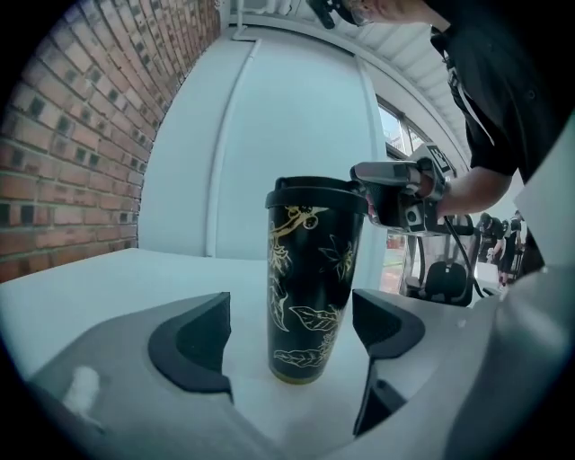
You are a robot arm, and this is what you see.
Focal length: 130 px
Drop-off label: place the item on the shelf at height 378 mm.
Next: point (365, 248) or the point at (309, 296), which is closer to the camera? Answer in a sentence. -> The nearer one is the point at (309, 296).
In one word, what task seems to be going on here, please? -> Grasping
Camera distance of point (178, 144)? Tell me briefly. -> Maybe 48.6 cm.
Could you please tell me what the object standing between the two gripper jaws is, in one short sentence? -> It is a black tumbler with a gold leafy design.
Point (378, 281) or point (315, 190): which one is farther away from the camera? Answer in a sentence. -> Point (378, 281) is further.
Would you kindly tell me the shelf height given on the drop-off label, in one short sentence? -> The shelf height on the label is 378 mm.
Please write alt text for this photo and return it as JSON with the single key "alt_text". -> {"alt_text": "Fisheye view of a black tumbler with gold leaf patterns on a white surface between gripper jaws, with a brick wall on the left and a person in a black shirt on the right."}
